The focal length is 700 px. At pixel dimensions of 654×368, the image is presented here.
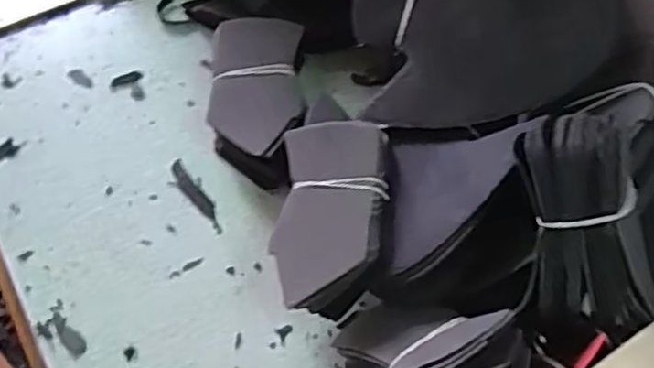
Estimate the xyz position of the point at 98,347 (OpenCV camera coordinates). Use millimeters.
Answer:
(-170, 121, 523)

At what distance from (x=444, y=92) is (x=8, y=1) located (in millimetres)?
440

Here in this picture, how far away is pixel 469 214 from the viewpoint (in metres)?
0.476

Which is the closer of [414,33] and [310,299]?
[310,299]

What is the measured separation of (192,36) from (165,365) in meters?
0.309

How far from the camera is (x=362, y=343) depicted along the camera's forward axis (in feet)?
1.596

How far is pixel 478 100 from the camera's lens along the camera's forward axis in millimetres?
516

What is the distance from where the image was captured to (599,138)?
0.401 m

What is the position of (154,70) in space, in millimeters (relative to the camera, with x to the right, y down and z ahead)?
(-158, -103, 643)

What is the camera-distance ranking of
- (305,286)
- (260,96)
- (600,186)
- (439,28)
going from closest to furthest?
1. (600,186)
2. (305,286)
3. (439,28)
4. (260,96)

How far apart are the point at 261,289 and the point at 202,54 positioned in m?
0.237

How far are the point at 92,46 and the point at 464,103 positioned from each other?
35.0cm

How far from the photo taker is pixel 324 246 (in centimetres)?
48.7

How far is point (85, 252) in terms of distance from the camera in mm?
561

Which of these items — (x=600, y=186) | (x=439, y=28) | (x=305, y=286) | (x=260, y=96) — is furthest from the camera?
(x=260, y=96)

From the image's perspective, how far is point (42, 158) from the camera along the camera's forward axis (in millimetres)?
598

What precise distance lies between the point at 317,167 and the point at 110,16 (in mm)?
287

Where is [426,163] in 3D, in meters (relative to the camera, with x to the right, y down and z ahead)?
(0.075, -0.015, 0.523)

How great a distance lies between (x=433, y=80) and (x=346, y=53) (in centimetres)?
14.4

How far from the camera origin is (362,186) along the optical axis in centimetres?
50.7

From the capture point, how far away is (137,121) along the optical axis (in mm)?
619

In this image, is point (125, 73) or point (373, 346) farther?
point (125, 73)

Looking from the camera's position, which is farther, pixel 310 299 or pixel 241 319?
pixel 241 319
